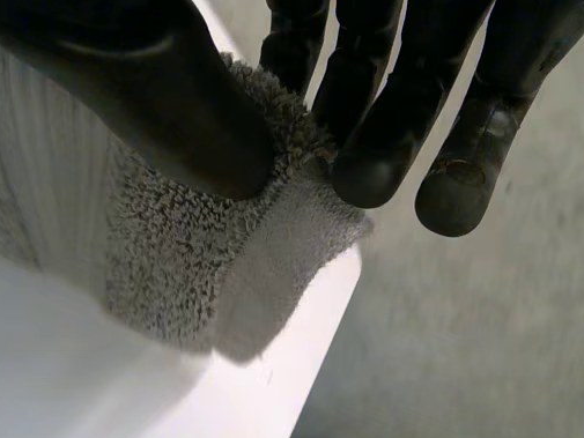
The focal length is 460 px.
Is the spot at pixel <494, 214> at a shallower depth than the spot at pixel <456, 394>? Yep.
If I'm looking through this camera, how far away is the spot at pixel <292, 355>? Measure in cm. Roughly 39.4 cm.
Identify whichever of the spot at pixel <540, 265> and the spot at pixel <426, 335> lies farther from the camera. The spot at pixel <426, 335>.
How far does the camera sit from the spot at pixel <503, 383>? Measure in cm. Roughly 66.8 cm.
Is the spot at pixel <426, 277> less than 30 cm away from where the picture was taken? Nope.
